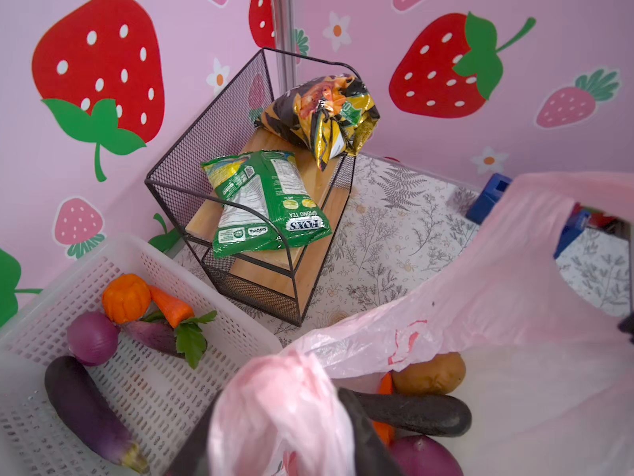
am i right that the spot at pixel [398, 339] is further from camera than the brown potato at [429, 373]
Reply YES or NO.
NO
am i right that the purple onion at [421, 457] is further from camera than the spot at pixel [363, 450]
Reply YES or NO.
YES
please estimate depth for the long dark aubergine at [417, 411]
About 33.9 centimeters from the camera.
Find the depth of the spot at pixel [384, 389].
Depth: 37.4 centimeters.
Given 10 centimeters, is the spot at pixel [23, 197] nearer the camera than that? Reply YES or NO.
NO
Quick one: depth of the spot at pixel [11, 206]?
Its depth is about 28.3 centimeters.
